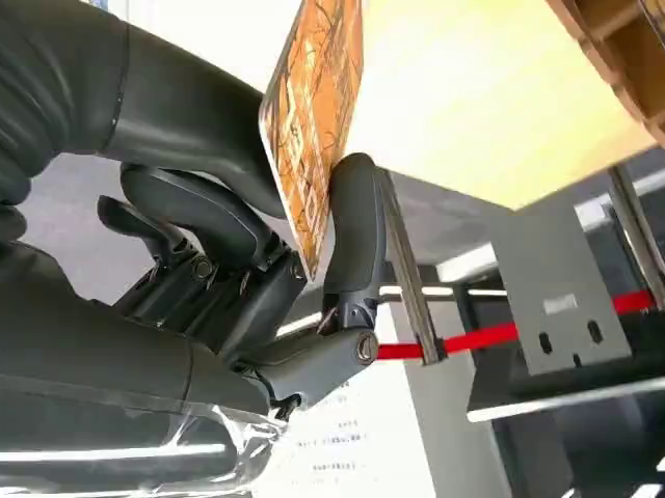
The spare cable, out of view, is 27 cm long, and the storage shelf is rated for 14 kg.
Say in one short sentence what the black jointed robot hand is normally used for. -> It is used for gripping and moving objects.
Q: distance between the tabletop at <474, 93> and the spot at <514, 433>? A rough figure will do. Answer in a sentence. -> The actual distance between the tabletop at <474, 93> and the spot at <514, 433> is close to 4.2 m.
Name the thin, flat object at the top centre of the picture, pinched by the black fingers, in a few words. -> An orange patterned card
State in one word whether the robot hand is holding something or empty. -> Holding
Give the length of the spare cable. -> 27 cm
